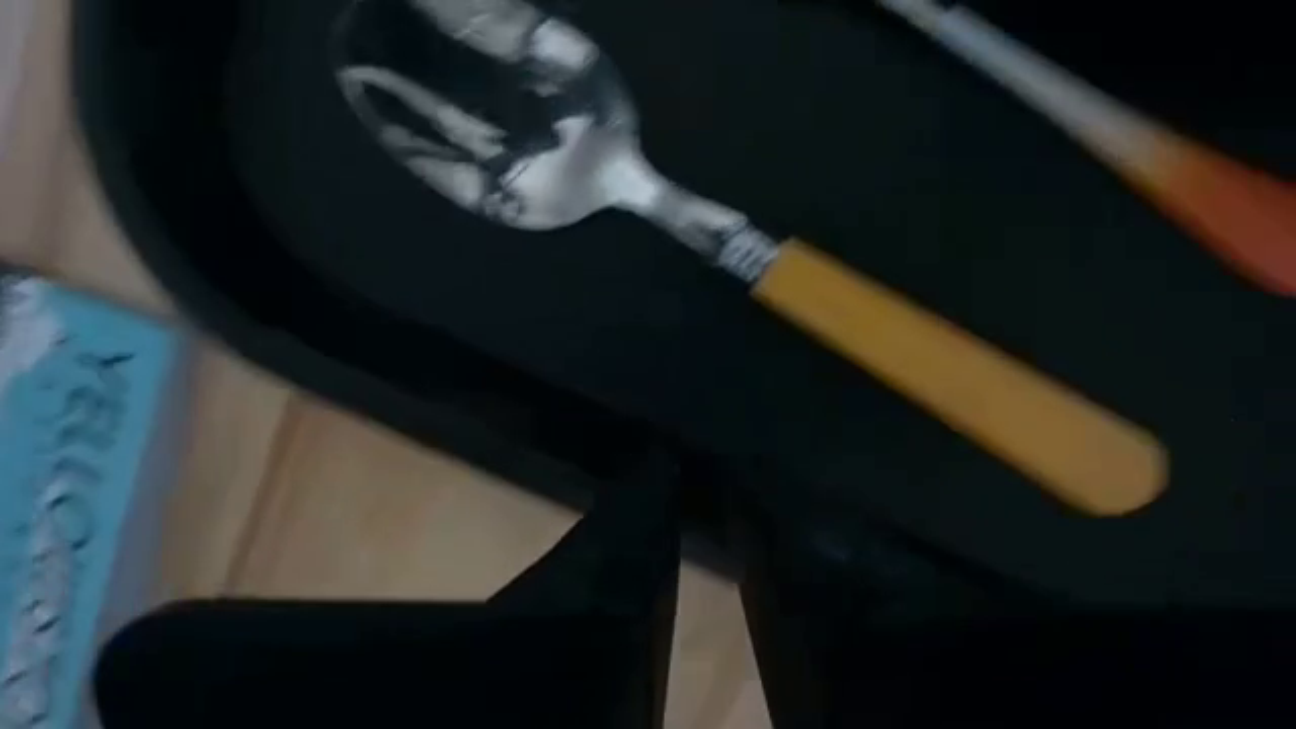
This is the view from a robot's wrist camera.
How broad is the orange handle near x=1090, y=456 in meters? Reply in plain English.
0.019m
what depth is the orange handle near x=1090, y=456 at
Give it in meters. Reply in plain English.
About 0.147m from the camera.
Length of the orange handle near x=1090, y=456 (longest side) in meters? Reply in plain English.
Roughly 0.102m at its longest.
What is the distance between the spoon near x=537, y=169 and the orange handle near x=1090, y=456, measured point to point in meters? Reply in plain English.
They're about 0.141m apart.
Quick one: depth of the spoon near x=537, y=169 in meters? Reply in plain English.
0.150m or so.
